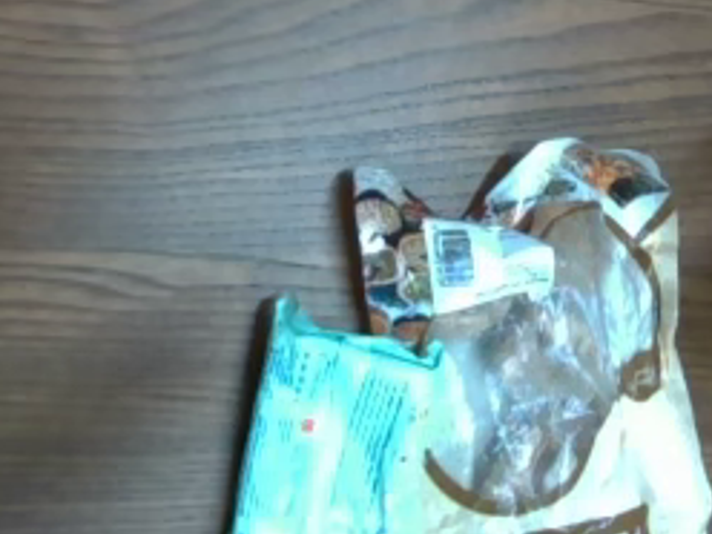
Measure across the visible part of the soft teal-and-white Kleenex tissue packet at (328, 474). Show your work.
Actual size: about 6.8 cm
Edges: (246, 456), (411, 494)
Apparent size = sqrt((411 - 246)^2 + (494 - 456)^2) = 169 px
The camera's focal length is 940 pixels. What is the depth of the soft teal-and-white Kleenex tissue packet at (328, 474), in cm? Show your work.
Distance = focal length * actual size / apparent size = 940 * 6.8 / 169 = 37.8 cm
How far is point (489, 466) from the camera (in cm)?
38.5
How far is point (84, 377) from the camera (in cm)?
36.2
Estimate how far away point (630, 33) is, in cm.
42.8
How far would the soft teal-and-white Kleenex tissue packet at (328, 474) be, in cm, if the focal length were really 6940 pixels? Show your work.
Distance = focal length * actual size / apparent size = 6940 * 6.8 / 169 = 279.2 cm
